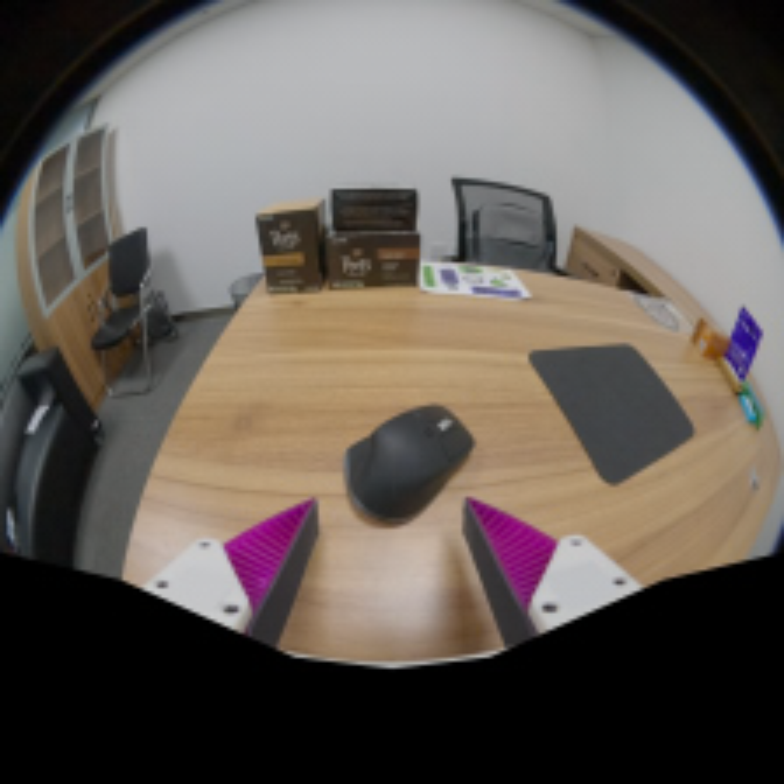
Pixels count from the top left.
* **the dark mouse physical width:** 6.4 cm
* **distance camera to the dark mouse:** 21.5 cm
